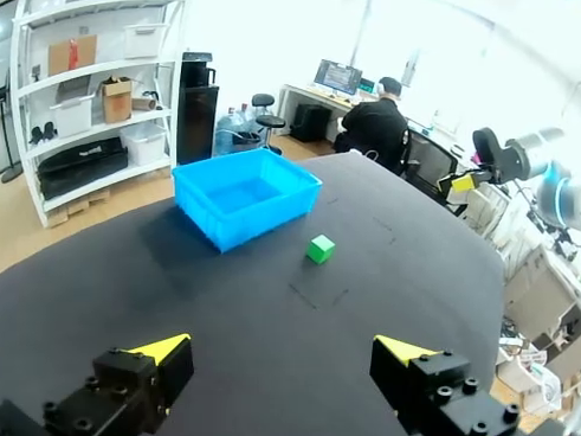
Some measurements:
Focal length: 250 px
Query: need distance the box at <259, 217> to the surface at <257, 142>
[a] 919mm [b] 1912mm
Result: [b]
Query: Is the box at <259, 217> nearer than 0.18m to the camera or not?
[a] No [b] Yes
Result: [a]
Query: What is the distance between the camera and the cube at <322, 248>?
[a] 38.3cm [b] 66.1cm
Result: [a]
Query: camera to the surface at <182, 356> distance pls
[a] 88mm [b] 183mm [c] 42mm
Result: [a]
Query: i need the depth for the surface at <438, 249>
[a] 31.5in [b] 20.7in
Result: [b]
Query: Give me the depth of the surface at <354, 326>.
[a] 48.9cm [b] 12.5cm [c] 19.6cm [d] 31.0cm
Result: [d]
